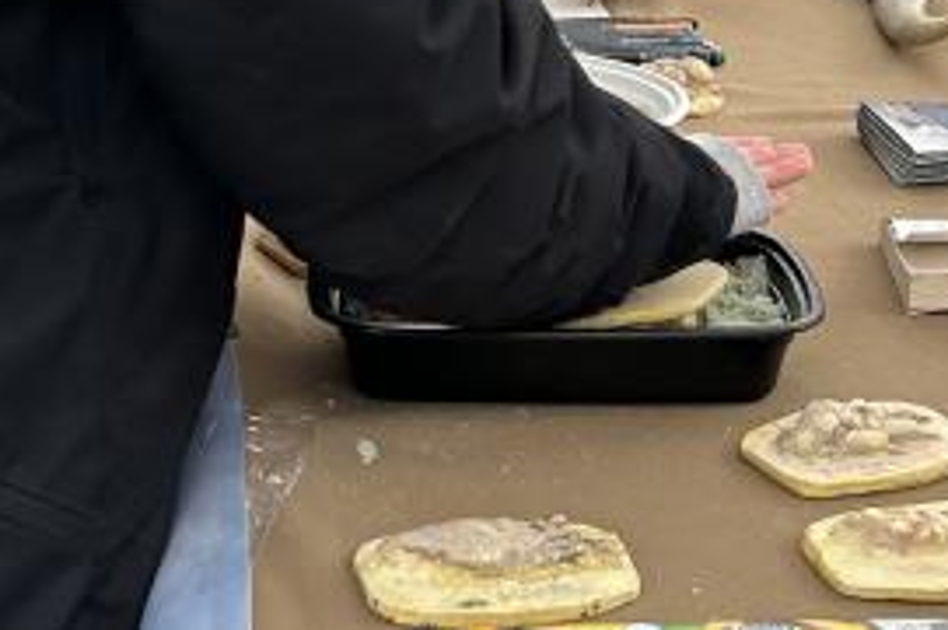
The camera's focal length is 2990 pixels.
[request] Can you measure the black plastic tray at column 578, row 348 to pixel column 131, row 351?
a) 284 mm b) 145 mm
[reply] a
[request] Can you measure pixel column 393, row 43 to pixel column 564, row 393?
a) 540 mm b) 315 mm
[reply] b
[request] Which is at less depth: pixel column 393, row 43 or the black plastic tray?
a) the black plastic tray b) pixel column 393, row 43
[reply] b
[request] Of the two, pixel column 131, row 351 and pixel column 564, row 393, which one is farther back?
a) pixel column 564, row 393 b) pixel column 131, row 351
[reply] a
